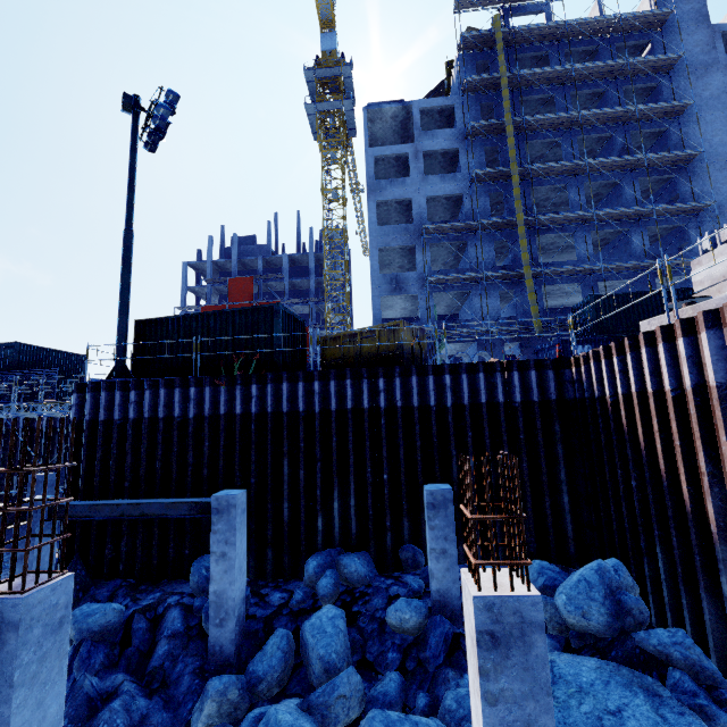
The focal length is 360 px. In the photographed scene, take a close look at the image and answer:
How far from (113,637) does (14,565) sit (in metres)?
7.46

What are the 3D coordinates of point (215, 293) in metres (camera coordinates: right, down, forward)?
(-23.97, -11.30, 58.78)

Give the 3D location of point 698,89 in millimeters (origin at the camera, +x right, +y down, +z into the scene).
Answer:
(26099, -21402, 28359)

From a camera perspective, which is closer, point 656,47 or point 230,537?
point 230,537

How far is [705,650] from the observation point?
21.6ft

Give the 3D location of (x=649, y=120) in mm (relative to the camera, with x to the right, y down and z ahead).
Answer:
(22240, -18879, 28297)

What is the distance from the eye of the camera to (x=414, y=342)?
11.5 meters

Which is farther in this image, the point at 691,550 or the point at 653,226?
the point at 653,226

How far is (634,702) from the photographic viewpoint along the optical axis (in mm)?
4926

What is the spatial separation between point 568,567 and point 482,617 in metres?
8.57

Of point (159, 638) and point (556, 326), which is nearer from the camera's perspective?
point (159, 638)

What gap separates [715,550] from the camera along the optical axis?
6.31 m

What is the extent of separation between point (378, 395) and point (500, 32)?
32.7 meters

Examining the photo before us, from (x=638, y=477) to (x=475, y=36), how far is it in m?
35.8

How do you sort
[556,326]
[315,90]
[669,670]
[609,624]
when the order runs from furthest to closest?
[315,90], [556,326], [609,624], [669,670]

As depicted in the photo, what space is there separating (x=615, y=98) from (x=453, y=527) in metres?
36.9

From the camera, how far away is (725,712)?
4.96 m

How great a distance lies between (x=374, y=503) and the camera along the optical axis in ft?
34.9

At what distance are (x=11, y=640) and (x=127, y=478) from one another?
8.70m

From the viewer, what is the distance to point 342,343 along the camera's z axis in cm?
1357

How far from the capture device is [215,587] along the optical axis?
325 inches

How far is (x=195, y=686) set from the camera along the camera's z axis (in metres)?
7.52

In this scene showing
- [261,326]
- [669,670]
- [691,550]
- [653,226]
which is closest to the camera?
[669,670]
